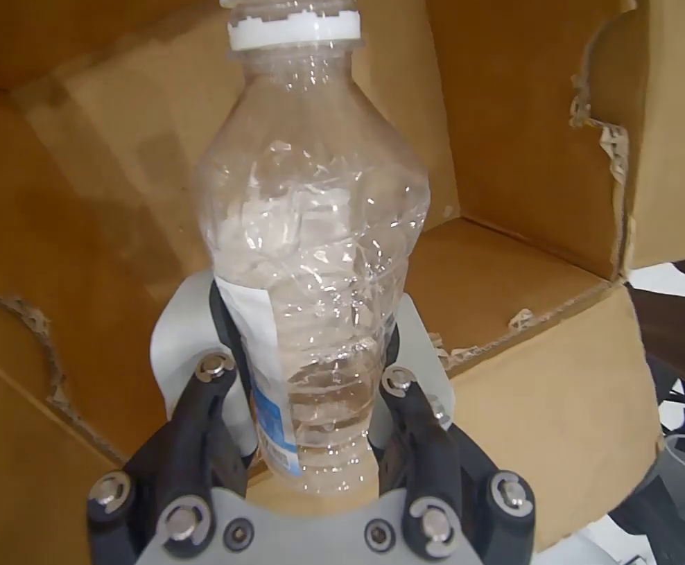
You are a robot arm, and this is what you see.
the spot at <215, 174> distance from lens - 3.2 inches
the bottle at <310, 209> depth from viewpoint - 3.1 inches
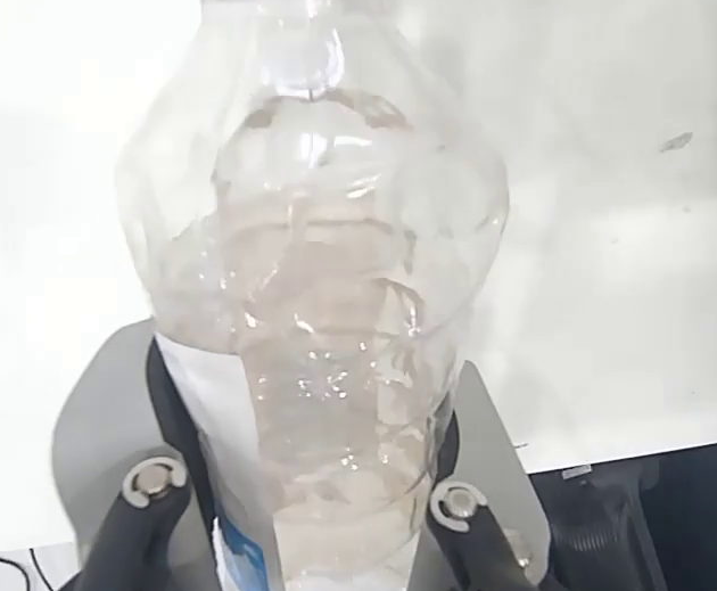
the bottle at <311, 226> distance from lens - 3.2 inches
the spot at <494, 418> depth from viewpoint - 4.6 inches
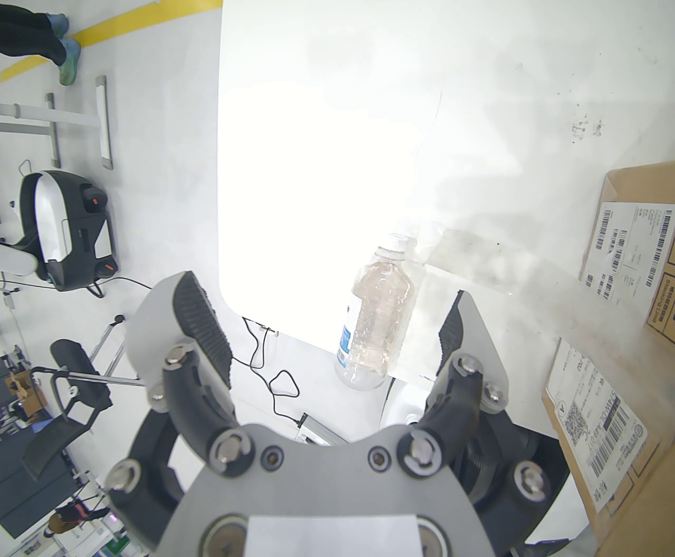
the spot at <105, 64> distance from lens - 46.8 inches
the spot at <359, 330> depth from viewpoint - 10.9 inches
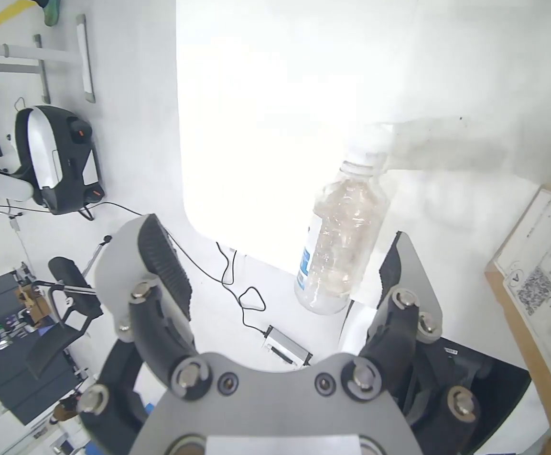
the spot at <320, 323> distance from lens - 44.7 inches
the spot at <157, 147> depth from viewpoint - 48.6 inches
